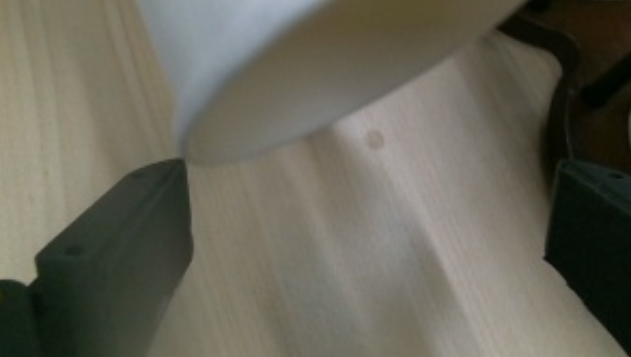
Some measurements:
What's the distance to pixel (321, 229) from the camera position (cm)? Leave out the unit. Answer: 13.8
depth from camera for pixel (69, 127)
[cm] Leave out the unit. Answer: 14.1
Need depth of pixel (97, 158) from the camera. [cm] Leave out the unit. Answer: 13.9
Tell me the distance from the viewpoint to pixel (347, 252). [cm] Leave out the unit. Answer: 13.7
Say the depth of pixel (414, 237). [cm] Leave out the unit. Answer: 14.0
